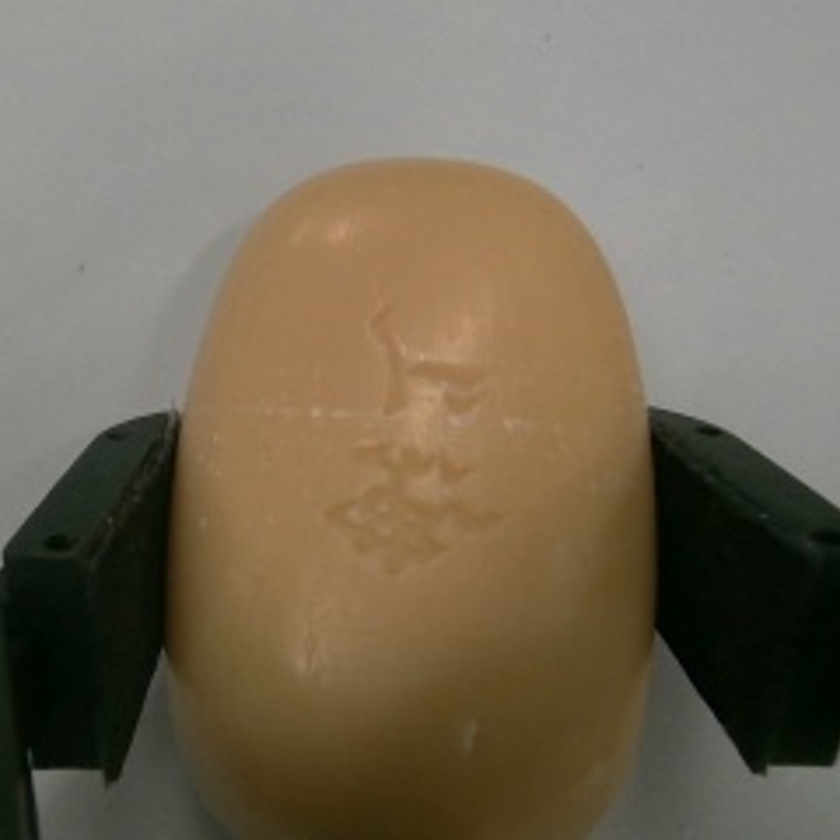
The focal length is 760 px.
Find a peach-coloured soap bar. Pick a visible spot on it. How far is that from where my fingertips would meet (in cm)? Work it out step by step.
Where the fingertips would meet: pixel (387, 470), depth ~ 11.4 cm
Peach-coloured soap bar: pixel (411, 561), depth ~ 7.3 cm
Forward = object depth - fingertip depth = 7.3 - 11.4 = -4.1 cm
Right of the fingertips ~ -0.1 cm
Down from the fingertips ~ 0.6 cm
Distance = sqrt(forward**2 + right**2 + down**2) = sqrt((-4.1)**2 + (-0.1)**2 + 0.6**2) = 4.1 cm
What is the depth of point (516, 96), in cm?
13.4
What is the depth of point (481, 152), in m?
0.130
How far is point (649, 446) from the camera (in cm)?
8.6
